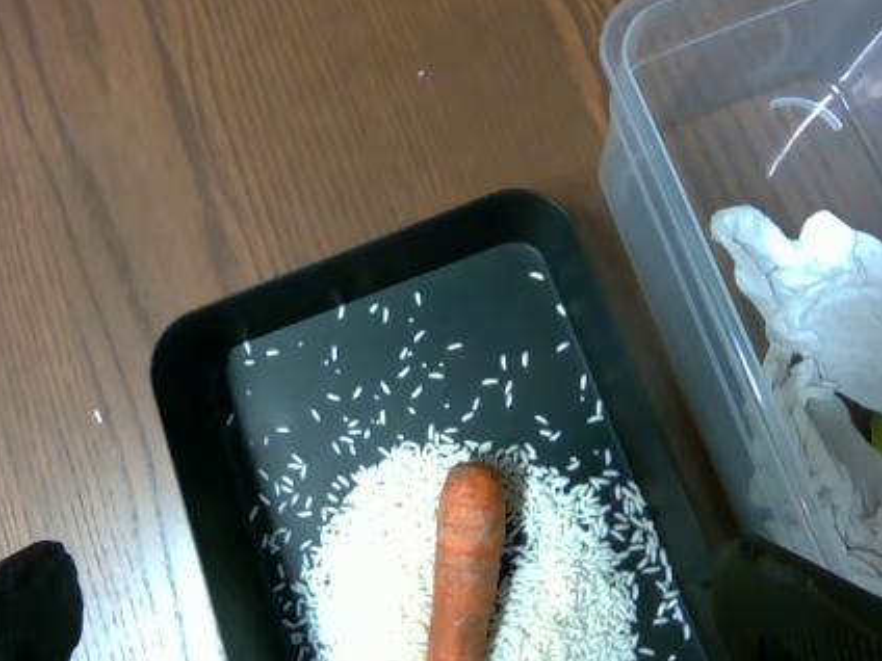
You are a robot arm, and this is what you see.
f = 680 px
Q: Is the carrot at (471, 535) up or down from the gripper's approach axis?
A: The gripper should go down.
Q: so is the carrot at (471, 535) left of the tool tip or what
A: no
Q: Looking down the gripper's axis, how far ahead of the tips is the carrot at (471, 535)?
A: 5.3 in or so.
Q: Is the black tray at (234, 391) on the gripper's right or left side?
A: Left, that's it.
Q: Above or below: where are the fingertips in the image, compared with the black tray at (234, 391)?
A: The fingertips appear below the black tray at (234, 391) in the image.
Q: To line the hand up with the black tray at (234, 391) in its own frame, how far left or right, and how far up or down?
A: Shift 2.9 in left and 3.6 in down.
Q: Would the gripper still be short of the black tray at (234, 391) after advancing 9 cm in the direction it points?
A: yes
